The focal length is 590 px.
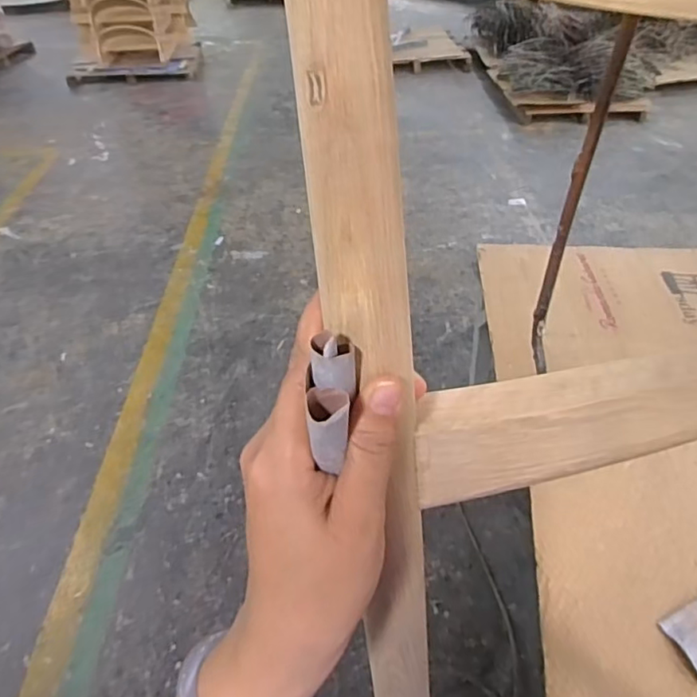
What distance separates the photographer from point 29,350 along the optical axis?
2523mm

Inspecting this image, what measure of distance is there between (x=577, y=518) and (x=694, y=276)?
3.130 ft

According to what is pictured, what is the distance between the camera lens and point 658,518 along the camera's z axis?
3.478 ft

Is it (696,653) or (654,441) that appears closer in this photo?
(654,441)

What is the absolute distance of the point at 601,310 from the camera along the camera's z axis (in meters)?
1.506

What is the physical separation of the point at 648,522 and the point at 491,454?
0.929m

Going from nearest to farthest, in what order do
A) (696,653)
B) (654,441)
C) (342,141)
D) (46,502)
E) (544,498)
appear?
(342,141) < (654,441) < (696,653) < (544,498) < (46,502)

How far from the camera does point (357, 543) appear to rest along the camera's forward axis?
24.8cm

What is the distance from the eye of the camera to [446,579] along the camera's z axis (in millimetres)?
1612

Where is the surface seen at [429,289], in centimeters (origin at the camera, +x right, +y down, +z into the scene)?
(37.5, -27.1, 265.0)

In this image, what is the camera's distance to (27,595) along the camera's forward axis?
1684mm

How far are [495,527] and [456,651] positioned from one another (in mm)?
362

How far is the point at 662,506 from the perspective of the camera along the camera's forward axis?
3.540 feet

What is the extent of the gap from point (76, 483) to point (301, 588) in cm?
194.1

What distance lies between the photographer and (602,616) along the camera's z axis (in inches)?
36.56

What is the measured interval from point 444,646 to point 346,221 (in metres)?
1.509

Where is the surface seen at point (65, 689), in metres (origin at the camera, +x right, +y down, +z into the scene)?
(-0.670, 0.809, 1.508)

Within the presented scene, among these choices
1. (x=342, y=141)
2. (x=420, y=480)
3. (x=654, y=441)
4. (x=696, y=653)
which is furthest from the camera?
(x=696, y=653)

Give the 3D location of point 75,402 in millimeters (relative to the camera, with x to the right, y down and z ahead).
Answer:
(-1006, 195, 2258)

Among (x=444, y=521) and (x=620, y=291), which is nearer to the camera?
(x=620, y=291)

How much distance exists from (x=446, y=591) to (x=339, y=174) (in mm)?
1570

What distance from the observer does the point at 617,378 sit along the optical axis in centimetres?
31.3

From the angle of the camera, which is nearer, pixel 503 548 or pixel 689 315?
pixel 689 315
